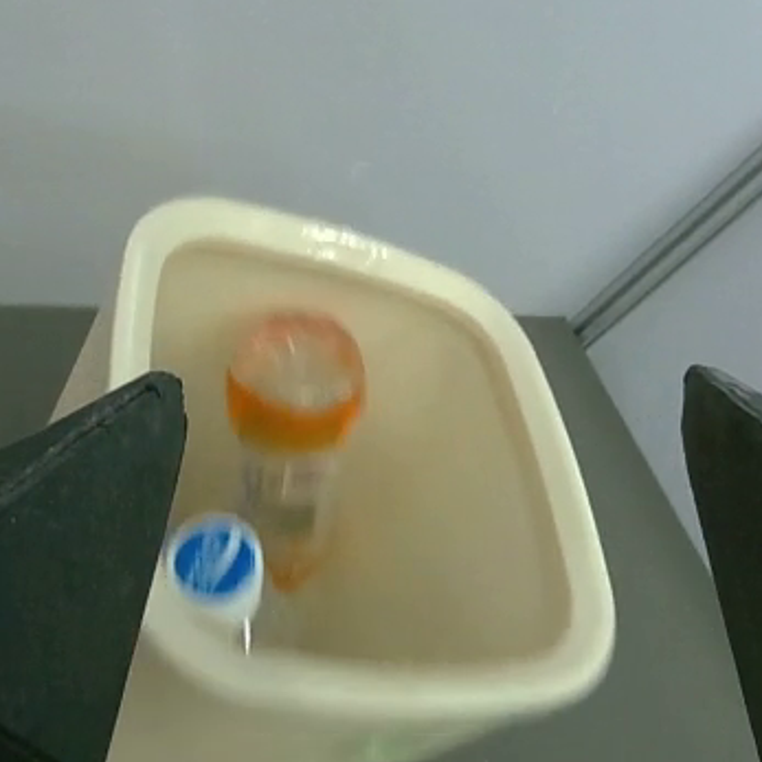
the cream plastic bin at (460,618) left/right of gripper: right
the bottle at (216,567) separation from fingertips (centimeters): 14.9
the cream plastic bin approach depth from the fingertips (centimeters): 5.3
